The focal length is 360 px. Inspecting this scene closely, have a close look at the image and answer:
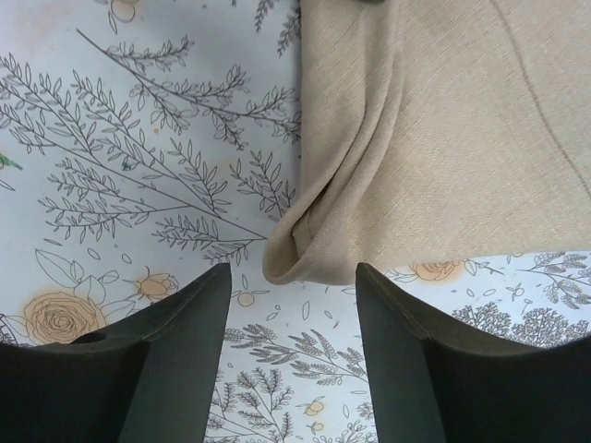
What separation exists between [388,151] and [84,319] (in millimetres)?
181

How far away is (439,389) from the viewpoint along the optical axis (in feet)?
0.208

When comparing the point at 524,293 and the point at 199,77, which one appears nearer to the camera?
the point at 199,77

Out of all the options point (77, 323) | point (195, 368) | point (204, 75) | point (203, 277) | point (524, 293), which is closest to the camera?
point (195, 368)

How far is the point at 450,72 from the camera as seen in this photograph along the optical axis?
0.162 metres

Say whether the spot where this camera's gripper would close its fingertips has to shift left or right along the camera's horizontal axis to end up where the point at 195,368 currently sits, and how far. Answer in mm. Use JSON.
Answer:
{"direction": "left", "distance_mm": 26}

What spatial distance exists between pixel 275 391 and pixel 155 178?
0.153 metres

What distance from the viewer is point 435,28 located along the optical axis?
0.153m

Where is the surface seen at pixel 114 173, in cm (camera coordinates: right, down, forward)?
(-8.2, -2.4, 16.4)

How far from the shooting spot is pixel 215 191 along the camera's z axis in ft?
0.567

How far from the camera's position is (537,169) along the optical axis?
186 mm

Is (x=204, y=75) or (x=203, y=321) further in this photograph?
(x=204, y=75)

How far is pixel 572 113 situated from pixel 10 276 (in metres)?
0.290

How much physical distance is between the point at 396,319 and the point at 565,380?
0.052 meters

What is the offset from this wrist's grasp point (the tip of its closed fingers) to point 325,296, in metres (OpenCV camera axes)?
(0.018, 0.021, 0.056)

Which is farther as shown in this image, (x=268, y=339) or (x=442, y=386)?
(x=268, y=339)

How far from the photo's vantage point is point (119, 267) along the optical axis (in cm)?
18.4

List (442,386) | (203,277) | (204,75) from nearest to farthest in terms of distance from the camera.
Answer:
(442,386)
(203,277)
(204,75)

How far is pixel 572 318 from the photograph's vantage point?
23.4 cm

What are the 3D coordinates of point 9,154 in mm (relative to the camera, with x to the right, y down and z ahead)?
(-124, -31, 156)

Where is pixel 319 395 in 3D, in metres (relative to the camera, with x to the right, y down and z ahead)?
(0.015, 0.111, 0.237)

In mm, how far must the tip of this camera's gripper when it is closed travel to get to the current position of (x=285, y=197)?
44

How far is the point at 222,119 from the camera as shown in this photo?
0.160 meters

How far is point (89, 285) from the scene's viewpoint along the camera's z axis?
186 mm

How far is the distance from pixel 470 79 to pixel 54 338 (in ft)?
0.821

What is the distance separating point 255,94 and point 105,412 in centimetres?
13.2

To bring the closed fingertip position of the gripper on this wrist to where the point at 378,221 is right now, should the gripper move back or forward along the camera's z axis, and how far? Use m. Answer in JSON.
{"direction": "forward", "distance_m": 0.026}
